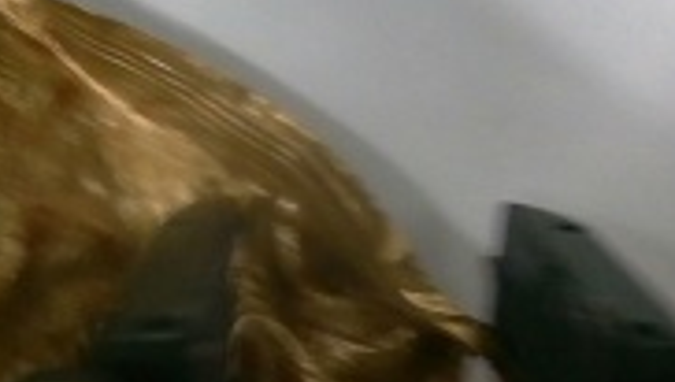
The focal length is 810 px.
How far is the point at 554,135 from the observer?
116 mm

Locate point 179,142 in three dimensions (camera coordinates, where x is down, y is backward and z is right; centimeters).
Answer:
(-0.5, -8.8, -1.7)

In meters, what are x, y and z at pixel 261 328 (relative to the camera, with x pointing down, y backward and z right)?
(0.015, -0.088, -0.009)

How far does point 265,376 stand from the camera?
0.09 meters

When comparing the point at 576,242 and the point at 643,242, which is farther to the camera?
the point at 643,242

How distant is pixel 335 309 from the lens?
0.09 metres

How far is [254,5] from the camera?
0.363 ft

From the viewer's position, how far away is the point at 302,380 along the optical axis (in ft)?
0.29

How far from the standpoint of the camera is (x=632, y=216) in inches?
4.63

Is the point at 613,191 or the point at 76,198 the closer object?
the point at 76,198

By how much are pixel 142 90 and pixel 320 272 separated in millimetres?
28

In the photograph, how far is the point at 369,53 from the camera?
0.369ft

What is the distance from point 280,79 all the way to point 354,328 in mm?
38

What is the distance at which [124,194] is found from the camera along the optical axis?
0.09 meters

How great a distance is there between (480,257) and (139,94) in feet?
0.17

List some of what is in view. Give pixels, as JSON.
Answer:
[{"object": "crumpled gold foil", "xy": [61, 346]}]

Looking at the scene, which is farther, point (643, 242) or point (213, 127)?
point (643, 242)

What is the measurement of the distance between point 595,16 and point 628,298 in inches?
2.14
